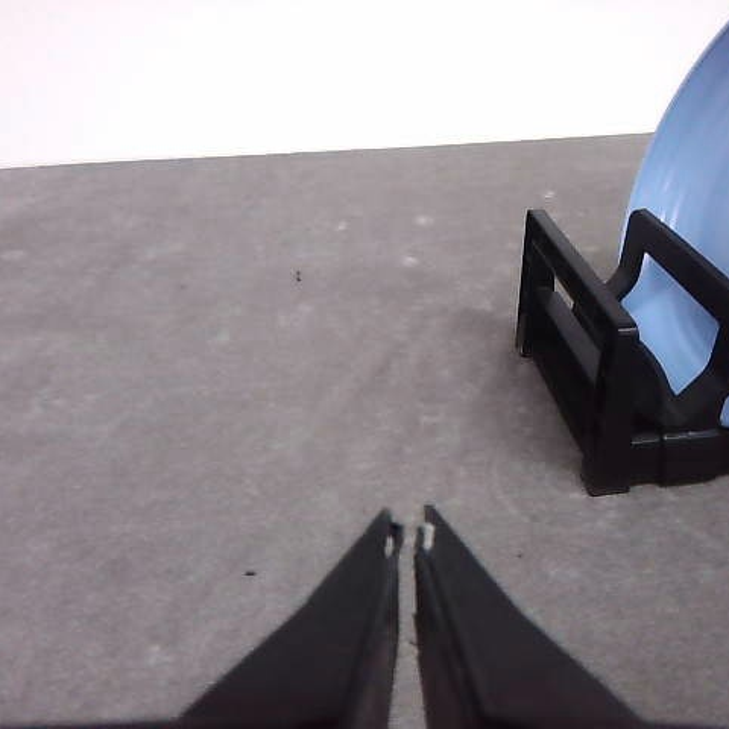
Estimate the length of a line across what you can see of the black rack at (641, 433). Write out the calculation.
Real size: about 10.6 cm
Opposite edges: (677, 236), (708, 478)
Size in pixels = sqrt((708 - 677)^2 + (478 - 236)^2) = 244 px
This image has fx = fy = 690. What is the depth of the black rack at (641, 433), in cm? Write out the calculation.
Distance = focal length * real size / size in pixels = 690 * 10.6 / 244 = 30.0 cm
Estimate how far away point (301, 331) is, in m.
0.406
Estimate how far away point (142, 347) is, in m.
0.396
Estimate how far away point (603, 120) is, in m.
0.706
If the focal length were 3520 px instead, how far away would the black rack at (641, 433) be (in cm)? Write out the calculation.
Distance = focal length * real size / size in pixels = 3520 * 10.6 / 244 = 152.9 cm
